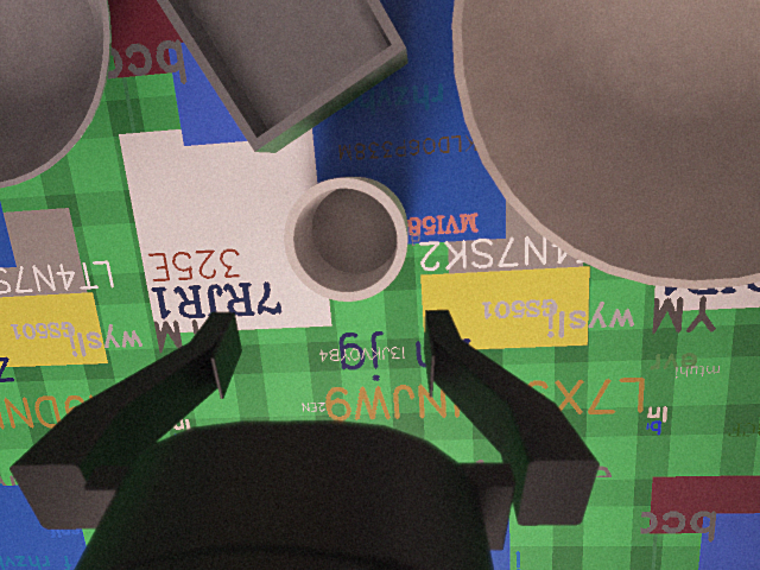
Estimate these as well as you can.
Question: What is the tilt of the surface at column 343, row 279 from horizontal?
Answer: ~89 degrees

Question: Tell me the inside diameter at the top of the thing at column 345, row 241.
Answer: ~3.9 centimeters

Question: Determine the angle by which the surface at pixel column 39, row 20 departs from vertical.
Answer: ~90 degrees

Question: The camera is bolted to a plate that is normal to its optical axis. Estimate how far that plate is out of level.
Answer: ~15 degrees

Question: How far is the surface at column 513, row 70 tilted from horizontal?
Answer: ~41 degrees

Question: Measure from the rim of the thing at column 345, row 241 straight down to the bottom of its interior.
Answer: ~3.0 centimeters

